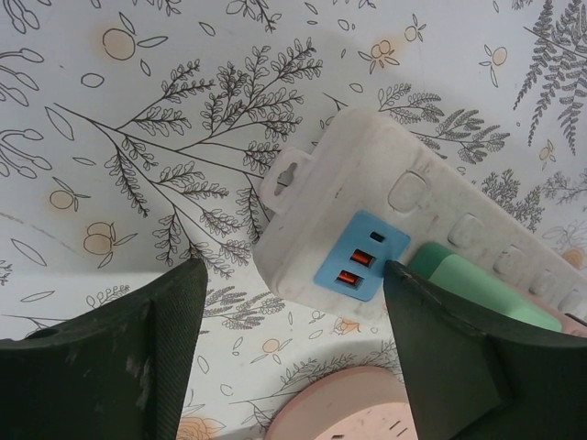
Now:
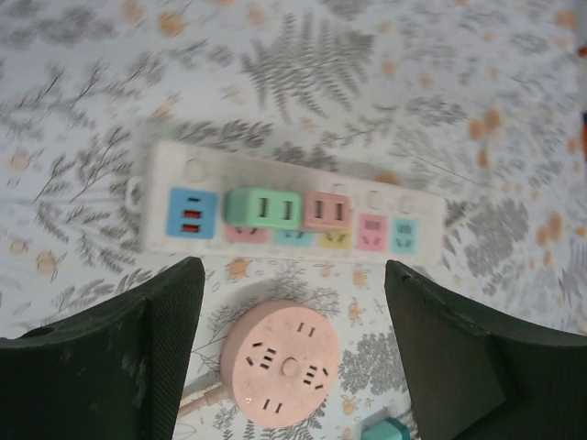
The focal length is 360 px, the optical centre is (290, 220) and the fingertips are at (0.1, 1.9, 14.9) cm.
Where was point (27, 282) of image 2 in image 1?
[56, 260]
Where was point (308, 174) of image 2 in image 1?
[528, 244]
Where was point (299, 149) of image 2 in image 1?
[515, 186]
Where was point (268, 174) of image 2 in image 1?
[488, 232]
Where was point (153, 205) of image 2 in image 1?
[316, 224]
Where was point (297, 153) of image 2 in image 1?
[509, 190]
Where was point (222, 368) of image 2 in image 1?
[273, 426]
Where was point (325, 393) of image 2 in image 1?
out of view
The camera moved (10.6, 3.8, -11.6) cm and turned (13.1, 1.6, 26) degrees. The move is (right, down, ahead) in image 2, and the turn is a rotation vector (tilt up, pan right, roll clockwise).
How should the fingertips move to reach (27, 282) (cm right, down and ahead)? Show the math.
Match in image 1: (56, 260)
Lens distortion: small
Without the rotation = (56, 260) rotated by (-13.1, -1.6, -26) degrees = (85, 461)
Shift in y = 461 − 282 = 179 px
Pixels from centre = 461 − 220 = 241 px
Depth = (focal length × move down − pixels from centre × move ahead) ÷ shift = (360 × 3.8 − 241 × (-11.6)) ÷ 179 = (1368 − (-2795.6)) ÷ 179 = 4163.6 ÷ 179 = 23.3 cm
Right of the camera ≈ -17.2 cm
Down from the camera ≈ 4.1 cm
Offset = (right, down, depth) − fingertips = (-17.2, 4.1, 23.3) − (0.1, 1.9, 14.9) = (-17.3, 2.2, 8.4) cm
If I closed now, would that point be between the fingertips? no
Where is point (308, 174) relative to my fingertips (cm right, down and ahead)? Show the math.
Match in image 1: (528, 244)
Lens distortion: small
Without the rotation = (528, 244) rotated by (-13.1, -1.6, -26) degrees = (521, 219)
Shift in x = 521 − 308 = 213 px
Pixels from centre = 521 − 290 = 231 px
Depth = (focal length × move right − pixels from centre × move ahead) ÷ shift = (360 × 10.6 − 231 × (-11.6)) ÷ 213 = (3816 − (-2679.6)) ÷ 213 = 6495.6 ÷ 213 = 30.5 cm
Right of the camera = (x − centre x) × depth ÷ focal length = (308 − 290) × 30.5 ÷ 360 = 1.5 cm
Down from the camera = (y − centre y) × depth ÷ focal length = (174 − 220) × 30.5 ÷ 360 = -3.9 cm
Offset = (right, down, depth) − fingertips = (1.5, -3.9, 30.5) − (0.1, 1.9, 14.9) = (1.4, -5.8, 15.6) cm
If I closed now, would that point be between the fingertips? no
